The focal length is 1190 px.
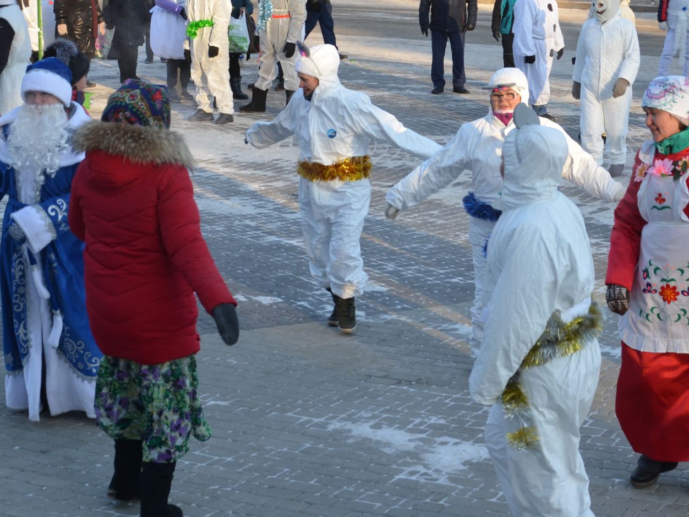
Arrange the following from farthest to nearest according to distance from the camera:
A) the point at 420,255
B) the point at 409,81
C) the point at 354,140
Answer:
the point at 409,81
the point at 420,255
the point at 354,140

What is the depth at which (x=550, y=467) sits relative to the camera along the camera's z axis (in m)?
4.30

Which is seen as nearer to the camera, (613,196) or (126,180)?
(126,180)

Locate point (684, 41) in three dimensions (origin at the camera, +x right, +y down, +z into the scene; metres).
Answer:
(4.59, -2.93, 15.89)

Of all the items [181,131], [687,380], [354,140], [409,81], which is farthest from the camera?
[409,81]

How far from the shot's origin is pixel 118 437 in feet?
16.6

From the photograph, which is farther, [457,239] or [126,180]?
[457,239]

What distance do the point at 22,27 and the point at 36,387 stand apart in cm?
638

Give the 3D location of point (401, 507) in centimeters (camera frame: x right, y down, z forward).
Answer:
(25, 110, 527)

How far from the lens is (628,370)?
5342mm

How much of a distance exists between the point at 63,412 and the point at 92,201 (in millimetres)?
1914

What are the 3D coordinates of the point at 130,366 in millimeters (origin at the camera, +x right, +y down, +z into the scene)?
(-875, 444, 4921)

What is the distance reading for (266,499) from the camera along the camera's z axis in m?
5.37

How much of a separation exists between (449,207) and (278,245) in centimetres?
198

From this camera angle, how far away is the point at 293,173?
12.3 meters

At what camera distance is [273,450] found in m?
5.90

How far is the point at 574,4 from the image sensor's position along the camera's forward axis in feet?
90.0

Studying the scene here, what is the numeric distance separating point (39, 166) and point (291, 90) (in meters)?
9.70

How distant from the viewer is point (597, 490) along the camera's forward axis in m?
5.39

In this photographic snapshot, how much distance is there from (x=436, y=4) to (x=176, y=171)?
1226 centimetres

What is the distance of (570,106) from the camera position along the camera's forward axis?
51.0 ft

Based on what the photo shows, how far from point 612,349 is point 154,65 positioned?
13755mm

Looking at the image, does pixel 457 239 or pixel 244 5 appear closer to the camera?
pixel 457 239
